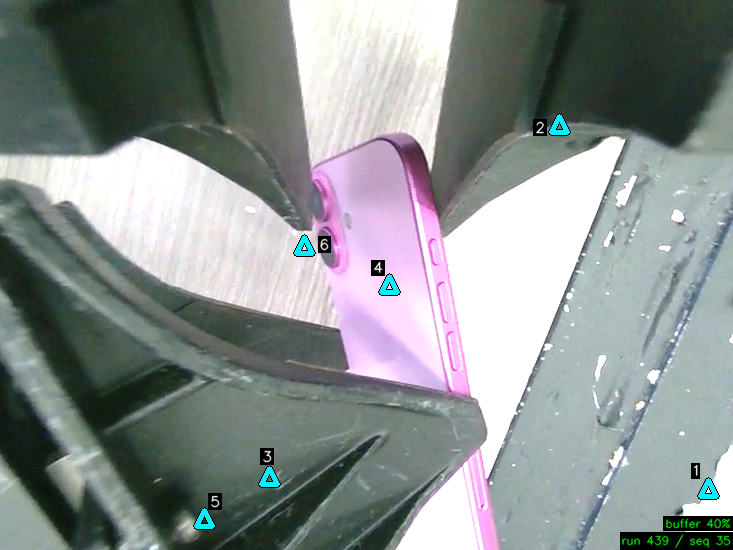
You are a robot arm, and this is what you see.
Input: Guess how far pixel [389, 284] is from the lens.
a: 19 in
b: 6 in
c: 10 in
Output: b
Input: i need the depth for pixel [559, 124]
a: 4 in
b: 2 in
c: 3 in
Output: b
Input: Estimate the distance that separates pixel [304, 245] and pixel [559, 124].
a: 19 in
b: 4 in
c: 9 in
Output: c
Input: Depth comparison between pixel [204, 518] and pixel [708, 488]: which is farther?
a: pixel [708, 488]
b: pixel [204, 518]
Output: a
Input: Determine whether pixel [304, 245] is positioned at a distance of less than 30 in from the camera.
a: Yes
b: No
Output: a
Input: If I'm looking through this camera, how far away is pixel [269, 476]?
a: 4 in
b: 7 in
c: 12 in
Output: a
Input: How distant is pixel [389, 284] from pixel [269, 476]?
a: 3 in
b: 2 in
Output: a
